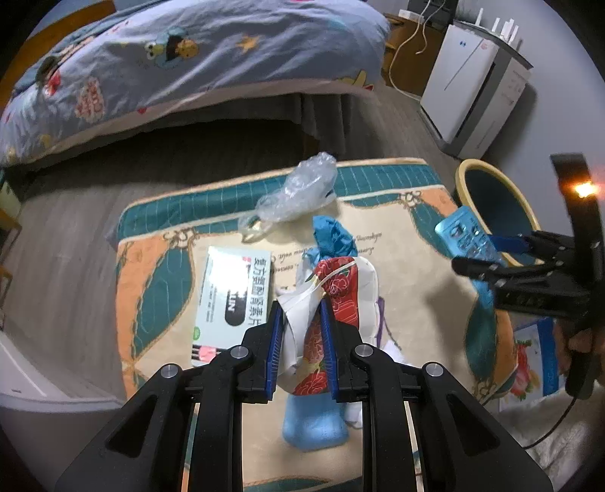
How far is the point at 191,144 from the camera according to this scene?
2.222 feet

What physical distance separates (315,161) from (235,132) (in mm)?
599

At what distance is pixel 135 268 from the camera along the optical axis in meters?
0.235

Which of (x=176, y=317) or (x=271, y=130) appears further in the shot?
(x=271, y=130)

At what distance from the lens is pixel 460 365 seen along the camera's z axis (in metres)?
0.210

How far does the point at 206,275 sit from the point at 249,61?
427mm

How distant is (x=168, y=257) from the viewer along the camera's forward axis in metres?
0.248

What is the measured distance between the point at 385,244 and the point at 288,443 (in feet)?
0.829

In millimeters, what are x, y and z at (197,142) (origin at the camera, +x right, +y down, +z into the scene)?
(-361, -370, 683)

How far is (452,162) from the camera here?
2.559 feet

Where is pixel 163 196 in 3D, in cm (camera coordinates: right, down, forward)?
(-19.6, -7.6, 28.1)

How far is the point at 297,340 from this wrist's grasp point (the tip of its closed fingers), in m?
0.031

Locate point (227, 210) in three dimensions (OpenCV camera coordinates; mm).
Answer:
(-94, -50, 278)

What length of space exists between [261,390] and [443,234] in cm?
19.8

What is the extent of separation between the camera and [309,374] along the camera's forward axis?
0.356ft

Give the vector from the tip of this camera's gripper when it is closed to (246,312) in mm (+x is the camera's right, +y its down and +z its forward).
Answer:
(-53, 24, 80)

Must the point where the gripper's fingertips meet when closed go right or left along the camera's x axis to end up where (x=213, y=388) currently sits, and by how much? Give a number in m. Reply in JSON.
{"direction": "left", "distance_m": 0.026}

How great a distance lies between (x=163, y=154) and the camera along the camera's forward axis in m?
0.649

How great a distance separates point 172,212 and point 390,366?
0.974ft

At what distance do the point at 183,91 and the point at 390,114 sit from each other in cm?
89.1

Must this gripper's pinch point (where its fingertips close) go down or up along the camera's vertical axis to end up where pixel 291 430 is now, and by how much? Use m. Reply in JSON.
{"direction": "down", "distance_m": 0.120}

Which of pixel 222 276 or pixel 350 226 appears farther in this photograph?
pixel 350 226

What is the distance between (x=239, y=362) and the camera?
0.069m

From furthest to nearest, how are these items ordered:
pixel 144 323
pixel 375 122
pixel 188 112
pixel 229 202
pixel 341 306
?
pixel 375 122
pixel 188 112
pixel 229 202
pixel 144 323
pixel 341 306

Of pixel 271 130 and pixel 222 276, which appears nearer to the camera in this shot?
pixel 222 276

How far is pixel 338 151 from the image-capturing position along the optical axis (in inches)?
24.95

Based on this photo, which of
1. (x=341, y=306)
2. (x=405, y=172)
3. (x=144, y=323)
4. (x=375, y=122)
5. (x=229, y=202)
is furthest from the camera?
(x=375, y=122)
